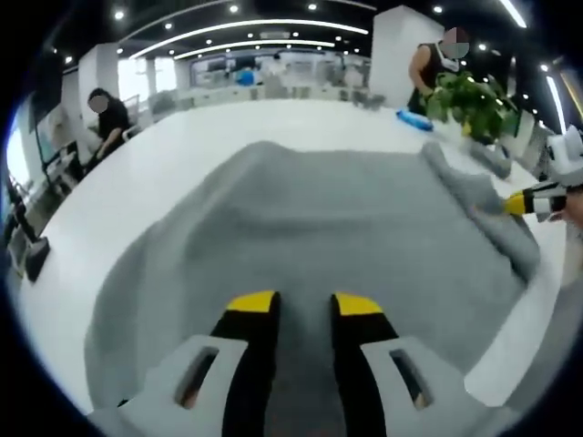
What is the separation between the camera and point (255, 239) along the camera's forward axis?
17.1 cm

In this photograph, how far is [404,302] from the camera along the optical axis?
0.415 ft

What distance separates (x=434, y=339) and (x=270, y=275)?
144mm

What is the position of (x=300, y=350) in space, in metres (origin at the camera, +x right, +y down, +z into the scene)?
(0.000, 0.087, 0.102)

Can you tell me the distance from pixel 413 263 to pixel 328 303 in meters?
0.093

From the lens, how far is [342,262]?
0.518 feet

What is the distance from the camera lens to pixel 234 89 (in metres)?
1.950

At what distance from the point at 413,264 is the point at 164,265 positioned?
224mm

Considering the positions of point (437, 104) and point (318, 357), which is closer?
point (318, 357)

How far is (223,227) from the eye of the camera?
0.569ft

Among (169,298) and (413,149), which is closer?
(169,298)

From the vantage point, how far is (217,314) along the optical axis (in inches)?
4.49

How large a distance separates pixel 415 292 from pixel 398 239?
0.061 meters

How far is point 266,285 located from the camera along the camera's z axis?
13.7 centimetres

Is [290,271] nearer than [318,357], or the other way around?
[318,357]

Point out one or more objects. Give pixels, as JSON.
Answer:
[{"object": "white table", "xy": [182, 155]}, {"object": "grey towel", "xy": [319, 218]}]

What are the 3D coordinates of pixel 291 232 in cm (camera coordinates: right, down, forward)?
(-0.9, 1.7, 18.1)

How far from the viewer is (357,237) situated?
0.181 meters
